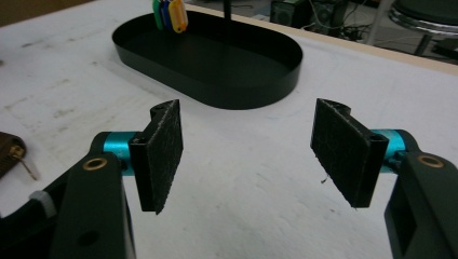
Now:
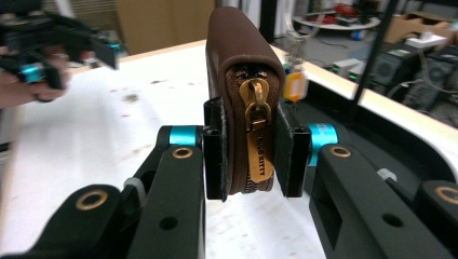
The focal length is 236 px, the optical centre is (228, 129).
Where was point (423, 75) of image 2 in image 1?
[315, 17]
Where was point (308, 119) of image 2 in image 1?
[193, 45]
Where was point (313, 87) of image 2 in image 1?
[195, 17]
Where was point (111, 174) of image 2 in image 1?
out of view
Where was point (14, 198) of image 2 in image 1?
out of view
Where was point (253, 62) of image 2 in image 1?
moved
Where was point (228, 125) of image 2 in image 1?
moved
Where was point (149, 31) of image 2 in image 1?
[31, 16]
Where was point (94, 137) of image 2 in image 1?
out of view
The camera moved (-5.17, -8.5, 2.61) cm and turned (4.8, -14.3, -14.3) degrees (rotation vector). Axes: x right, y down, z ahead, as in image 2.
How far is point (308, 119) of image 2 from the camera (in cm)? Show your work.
In image 1: (193, 45)
Lens distortion: small
Corrected for the turn = (193, 45) rotated by (-4.8, 14.3, 14.3) degrees = (271, 68)
Shift in y = 68 - 119 = -51 px
Pixels from centre = 68 - 129 = -61 px
Depth = (focal length * move down - pixels from centre * move ahead) / shift = (236 * (-8.5) - (-61) * 2.61) / (-51) = (-2006 - (-159.21)) / (-51) = -1846.79 / (-51) = 36.2 cm
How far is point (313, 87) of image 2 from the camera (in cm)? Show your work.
In image 1: (195, 17)
Lens distortion: small
Corrected for the turn = (195, 17) rotated by (-4.8, 14.3, 14.3) degrees = (279, 42)
Shift in y = 42 - 87 = -45 px
Pixels from centre = 42 - 129 = -87 px
Depth = (focal length * move down - pixels from centre * move ahead) / shift = (236 * (-8.5) - (-87) * 2.61) / (-45) = (-2006 - (-227.07)) / (-45) = -1778.93 / (-45) = 39.5 cm
